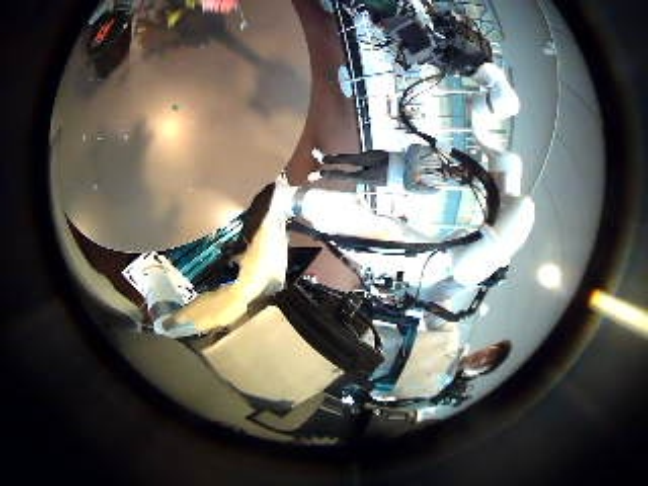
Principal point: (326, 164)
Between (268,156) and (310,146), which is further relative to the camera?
(310,146)

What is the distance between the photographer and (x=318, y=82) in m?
1.94

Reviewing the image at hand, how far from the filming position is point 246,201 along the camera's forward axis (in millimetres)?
345

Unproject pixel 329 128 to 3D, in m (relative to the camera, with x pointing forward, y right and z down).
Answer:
(2.185, 0.036, -0.520)

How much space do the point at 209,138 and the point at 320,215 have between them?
29.4 centimetres

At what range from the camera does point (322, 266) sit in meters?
2.07

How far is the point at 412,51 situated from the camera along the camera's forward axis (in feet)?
0.54

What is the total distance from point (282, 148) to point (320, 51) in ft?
7.27

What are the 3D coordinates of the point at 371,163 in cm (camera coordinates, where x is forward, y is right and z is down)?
(151.2, 45.4, -1.6)

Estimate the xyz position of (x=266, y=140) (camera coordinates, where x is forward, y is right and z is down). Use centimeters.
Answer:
(39.5, -16.3, -6.4)

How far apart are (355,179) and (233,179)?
138.0cm

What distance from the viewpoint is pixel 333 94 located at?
2278 millimetres

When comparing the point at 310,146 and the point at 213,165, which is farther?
the point at 310,146

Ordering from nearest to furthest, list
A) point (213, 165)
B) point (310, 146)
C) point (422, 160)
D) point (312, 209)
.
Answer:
point (213, 165) → point (312, 209) → point (422, 160) → point (310, 146)

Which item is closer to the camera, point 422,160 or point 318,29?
point 422,160

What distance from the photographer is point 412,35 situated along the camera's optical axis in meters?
0.15

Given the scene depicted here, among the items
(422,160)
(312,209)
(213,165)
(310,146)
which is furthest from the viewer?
(310,146)

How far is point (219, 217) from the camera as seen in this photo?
28.5 cm

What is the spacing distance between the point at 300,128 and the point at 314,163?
1.40 m

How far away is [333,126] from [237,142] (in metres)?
2.06

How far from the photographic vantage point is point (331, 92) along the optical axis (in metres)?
2.23

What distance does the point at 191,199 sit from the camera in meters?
0.23

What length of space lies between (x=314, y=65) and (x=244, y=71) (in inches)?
74.10
